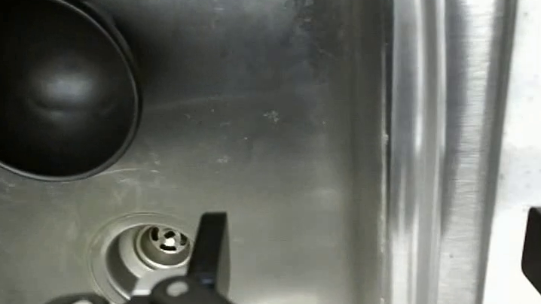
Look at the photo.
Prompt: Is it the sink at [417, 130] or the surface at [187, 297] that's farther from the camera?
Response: My answer is the sink at [417, 130].

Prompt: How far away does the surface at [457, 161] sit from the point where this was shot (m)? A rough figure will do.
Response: Approximately 0.26 meters.

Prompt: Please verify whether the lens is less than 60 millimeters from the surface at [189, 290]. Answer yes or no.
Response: no

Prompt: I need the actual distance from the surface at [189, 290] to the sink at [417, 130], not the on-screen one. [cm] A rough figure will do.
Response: The distance is about 17 centimeters.

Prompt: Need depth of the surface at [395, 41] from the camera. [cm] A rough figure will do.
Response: Estimated at 24 centimeters.

